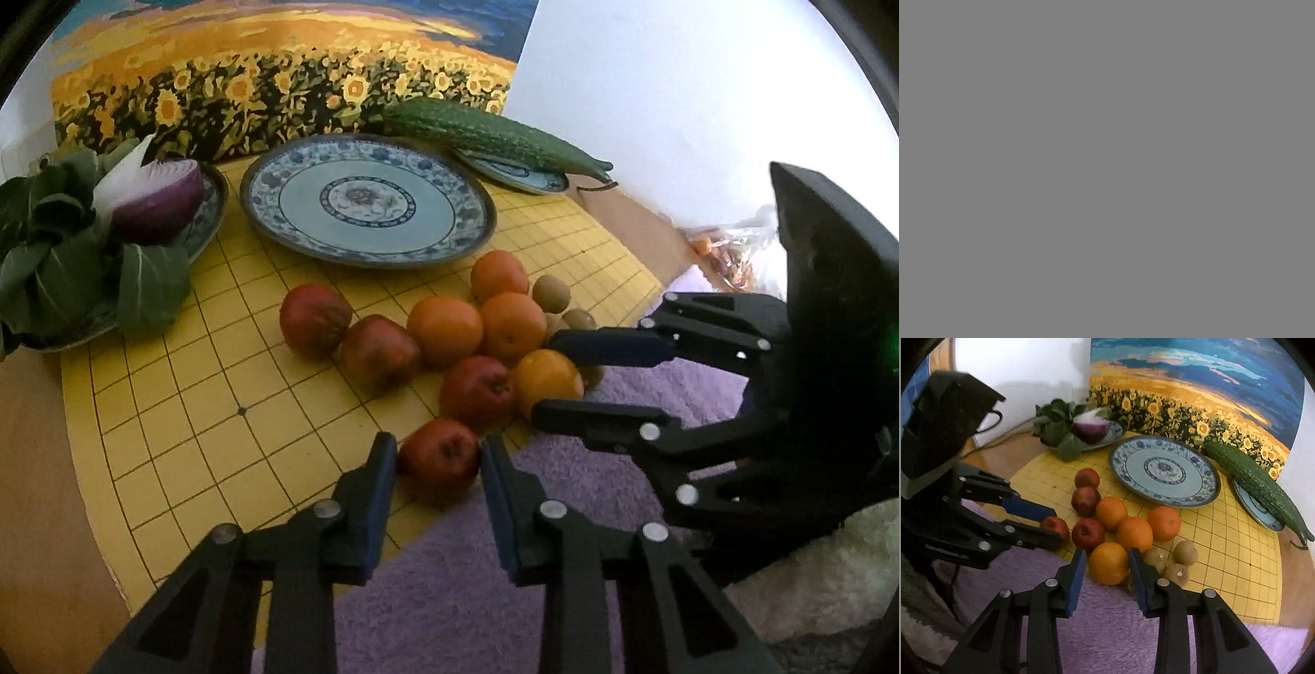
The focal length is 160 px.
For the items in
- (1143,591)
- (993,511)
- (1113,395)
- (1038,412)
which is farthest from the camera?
(1113,395)

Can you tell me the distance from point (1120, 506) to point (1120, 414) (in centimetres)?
27.6

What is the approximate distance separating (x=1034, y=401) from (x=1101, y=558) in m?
0.457

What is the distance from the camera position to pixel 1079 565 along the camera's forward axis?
9.7 centimetres

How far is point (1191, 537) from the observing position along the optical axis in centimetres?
16.3

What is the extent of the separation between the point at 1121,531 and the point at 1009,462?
0.274m

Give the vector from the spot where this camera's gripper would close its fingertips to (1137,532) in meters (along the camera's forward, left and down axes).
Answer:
(0.004, -0.023, -0.018)

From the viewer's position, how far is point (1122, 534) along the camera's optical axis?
5.44 inches

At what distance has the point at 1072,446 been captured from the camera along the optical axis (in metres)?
0.232

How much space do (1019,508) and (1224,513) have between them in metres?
0.259

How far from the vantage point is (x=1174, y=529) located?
0.470 feet

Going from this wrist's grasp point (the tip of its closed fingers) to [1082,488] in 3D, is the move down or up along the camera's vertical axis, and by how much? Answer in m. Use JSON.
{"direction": "up", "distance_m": 0.060}

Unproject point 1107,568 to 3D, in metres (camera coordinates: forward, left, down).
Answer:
(0.115, 0.001, 0.043)

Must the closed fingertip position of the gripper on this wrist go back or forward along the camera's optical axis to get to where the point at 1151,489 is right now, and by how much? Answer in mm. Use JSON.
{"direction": "forward", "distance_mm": 71}

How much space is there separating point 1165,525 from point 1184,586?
0.197ft

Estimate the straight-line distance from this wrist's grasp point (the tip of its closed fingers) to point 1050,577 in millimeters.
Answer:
61

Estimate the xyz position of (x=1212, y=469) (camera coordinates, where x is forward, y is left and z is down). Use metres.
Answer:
(0.218, -0.173, -0.069)

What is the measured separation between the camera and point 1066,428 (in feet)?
0.766

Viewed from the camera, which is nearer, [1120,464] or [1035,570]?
[1035,570]

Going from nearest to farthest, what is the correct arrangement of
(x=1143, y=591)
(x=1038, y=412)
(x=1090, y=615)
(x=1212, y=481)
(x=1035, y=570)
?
1. (x=1143, y=591)
2. (x=1090, y=615)
3. (x=1035, y=570)
4. (x=1212, y=481)
5. (x=1038, y=412)

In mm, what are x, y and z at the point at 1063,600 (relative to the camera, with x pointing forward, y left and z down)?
(69, 23, 46)

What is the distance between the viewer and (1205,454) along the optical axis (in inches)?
11.09

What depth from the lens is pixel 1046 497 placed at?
0.200 m

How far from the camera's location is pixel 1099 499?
6.76 inches

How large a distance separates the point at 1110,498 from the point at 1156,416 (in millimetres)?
248

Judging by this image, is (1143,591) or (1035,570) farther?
(1035,570)

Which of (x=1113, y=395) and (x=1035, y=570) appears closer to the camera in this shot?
(x=1035, y=570)
